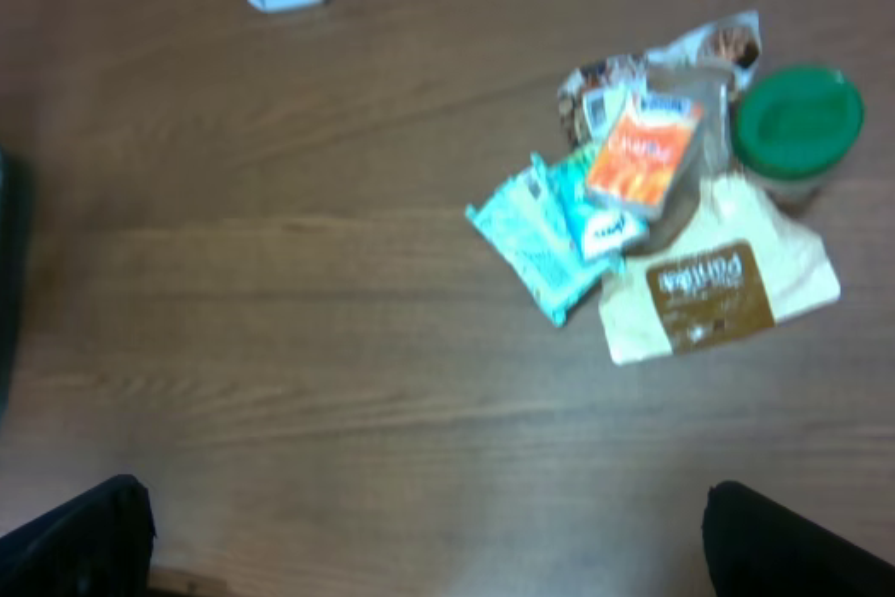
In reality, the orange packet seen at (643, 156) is 49 mm wide.
